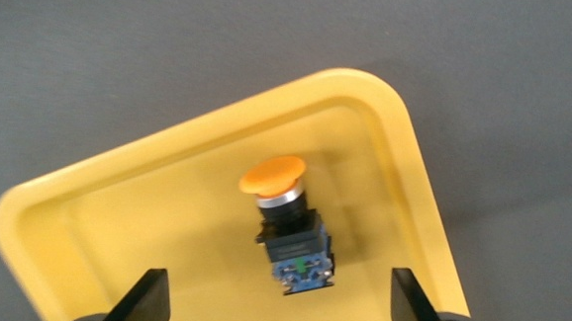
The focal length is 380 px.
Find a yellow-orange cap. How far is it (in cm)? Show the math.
Position in the image: (273, 176)
Edge pixels: (244, 192), (304, 162)
Span in the image = sqrt((304 - 244)**2 + (192 - 162)**2) = 67 px
Real span ~ 3.8 cm
Distance from the camera = focal length * real span / span in the image = 380 * 3.8 / 67 = 21.6 cm
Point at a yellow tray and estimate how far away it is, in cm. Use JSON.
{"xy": [154, 202], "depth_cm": 25.6}
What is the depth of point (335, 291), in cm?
26.4
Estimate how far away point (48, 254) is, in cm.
25.3
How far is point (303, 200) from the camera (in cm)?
22.4
